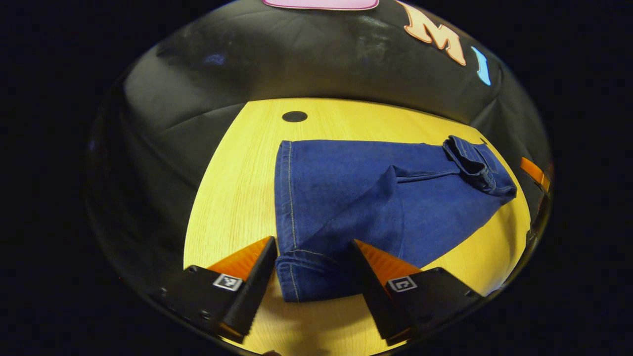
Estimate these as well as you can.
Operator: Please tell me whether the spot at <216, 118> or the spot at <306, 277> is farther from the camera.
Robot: the spot at <216, 118>
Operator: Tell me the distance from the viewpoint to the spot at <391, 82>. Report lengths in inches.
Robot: 13.2 inches
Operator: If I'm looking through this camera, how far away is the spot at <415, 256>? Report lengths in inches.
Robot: 5.4 inches
